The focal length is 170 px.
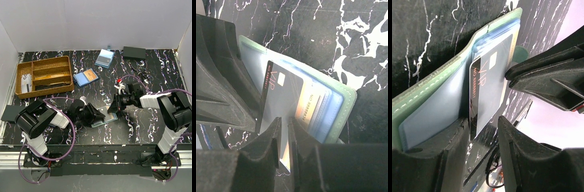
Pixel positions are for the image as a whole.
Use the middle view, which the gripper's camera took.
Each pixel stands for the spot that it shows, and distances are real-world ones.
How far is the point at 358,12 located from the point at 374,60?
0.111 ft

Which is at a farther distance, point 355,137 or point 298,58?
point 298,58

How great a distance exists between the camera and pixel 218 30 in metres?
0.189

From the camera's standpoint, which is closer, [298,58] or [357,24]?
[357,24]

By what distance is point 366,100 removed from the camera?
11.8 centimetres

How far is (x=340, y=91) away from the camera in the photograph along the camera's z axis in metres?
0.129

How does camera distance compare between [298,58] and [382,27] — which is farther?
[298,58]

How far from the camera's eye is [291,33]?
0.532ft

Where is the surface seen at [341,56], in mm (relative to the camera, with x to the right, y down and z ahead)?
(36, -29, 128)

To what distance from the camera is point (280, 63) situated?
0.529 feet

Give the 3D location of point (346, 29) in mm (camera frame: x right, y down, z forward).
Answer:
(38, -47, 123)

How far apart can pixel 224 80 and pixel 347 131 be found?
119 millimetres

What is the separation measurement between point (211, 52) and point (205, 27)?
0.026 metres

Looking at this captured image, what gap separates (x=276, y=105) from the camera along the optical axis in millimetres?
173

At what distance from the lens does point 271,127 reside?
11.2cm

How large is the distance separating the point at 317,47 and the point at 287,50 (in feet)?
0.119

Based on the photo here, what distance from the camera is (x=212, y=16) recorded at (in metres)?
0.294
